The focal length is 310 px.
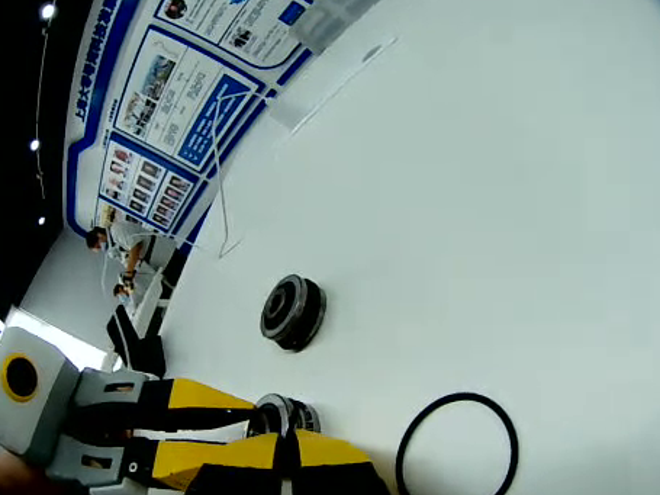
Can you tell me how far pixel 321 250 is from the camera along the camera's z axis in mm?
213

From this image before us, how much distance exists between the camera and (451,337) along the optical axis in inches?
4.01

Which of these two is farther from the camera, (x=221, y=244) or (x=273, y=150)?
(x=273, y=150)

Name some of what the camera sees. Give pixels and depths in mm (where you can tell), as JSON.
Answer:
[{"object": "loose rubber ring", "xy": [457, 456]}, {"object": "wheel", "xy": [277, 414], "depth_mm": 120}]

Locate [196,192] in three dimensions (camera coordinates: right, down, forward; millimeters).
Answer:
(-1344, -598, 2906)

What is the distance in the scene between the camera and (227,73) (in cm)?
193.4

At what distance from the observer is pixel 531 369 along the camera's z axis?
0.238ft

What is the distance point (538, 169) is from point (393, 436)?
0.120 meters

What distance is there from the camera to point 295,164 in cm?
38.6

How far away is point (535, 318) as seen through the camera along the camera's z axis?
0.262ft

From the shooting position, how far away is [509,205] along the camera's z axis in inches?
4.31

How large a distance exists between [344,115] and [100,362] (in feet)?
14.740

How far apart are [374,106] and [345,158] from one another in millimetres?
69

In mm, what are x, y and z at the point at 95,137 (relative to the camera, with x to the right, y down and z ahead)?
(-2272, -1220, 2273)

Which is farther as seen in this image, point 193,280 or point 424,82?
point 193,280

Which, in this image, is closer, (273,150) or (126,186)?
(273,150)

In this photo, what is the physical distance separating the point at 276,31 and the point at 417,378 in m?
2.243

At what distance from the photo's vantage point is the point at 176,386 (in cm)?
13.5
